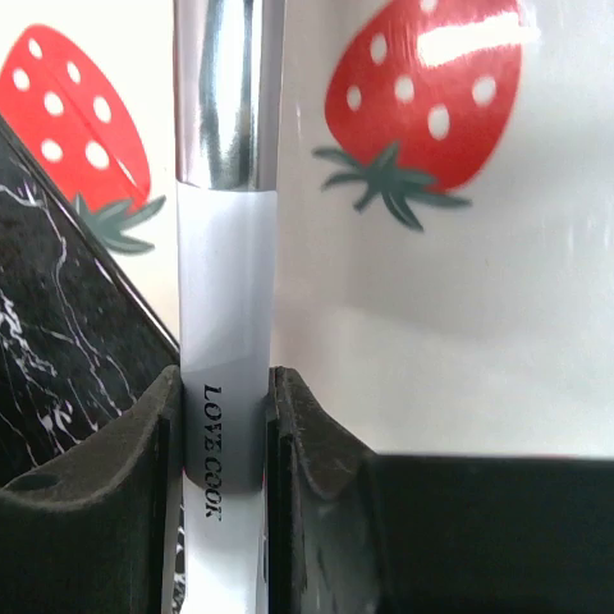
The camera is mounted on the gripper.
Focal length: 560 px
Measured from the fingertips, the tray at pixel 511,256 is 8.1 cm away.
